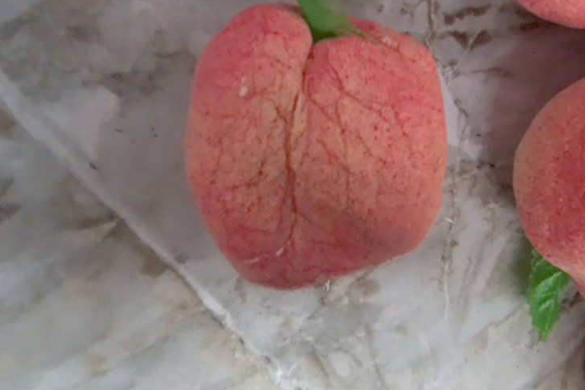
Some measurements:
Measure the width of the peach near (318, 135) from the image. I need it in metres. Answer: about 0.057 m
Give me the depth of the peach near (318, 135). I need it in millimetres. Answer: about 107 mm
